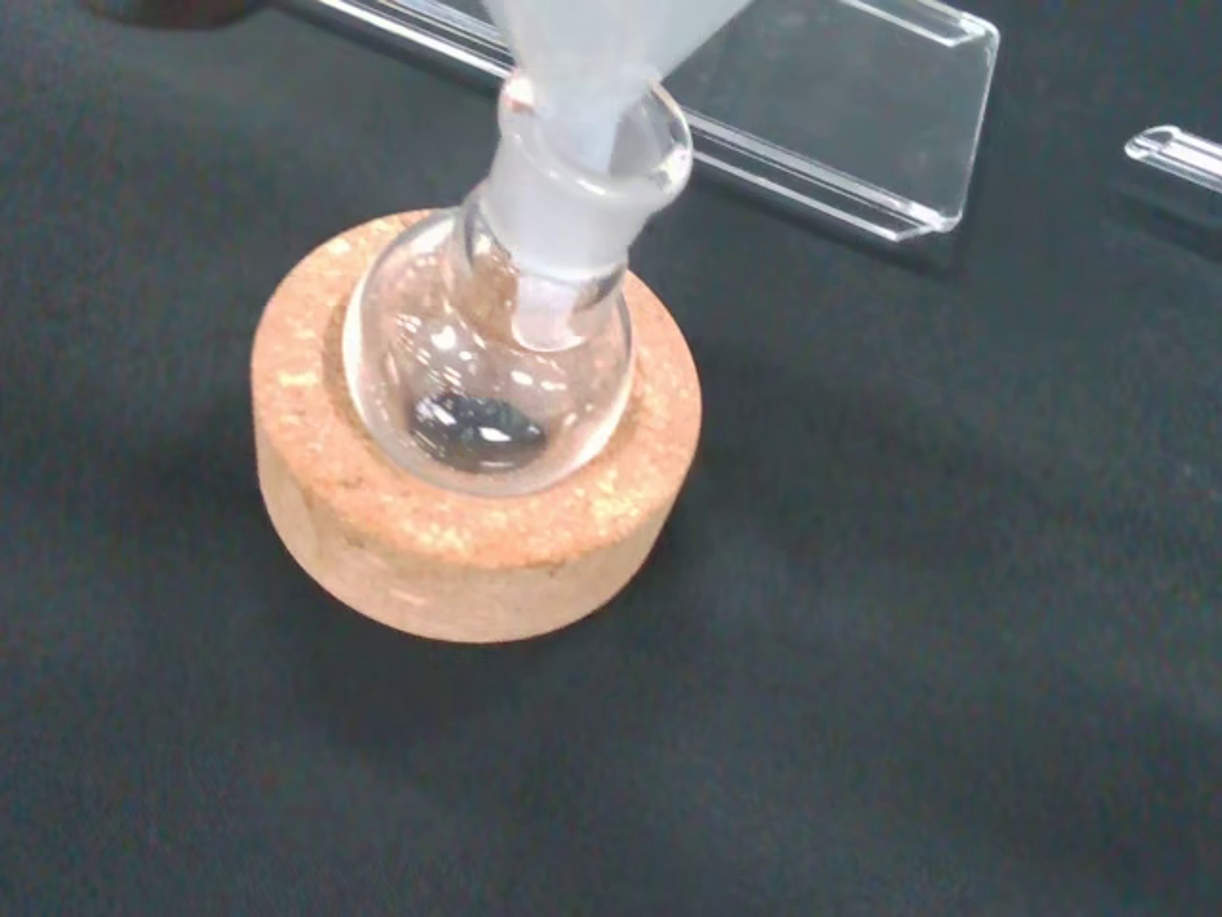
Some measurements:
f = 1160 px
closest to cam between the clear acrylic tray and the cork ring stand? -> Checking the clear acrylic tray against the cork ring stand, the one with less depth is the cork ring stand.
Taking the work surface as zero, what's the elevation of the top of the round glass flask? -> The top of the round glass flask is 3.5 inches above the work surface.
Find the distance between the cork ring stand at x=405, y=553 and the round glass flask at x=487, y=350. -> The round glass flask at x=487, y=350 lies at a distance from the cork ring stand at x=405, y=553 of about 1.3 inches.
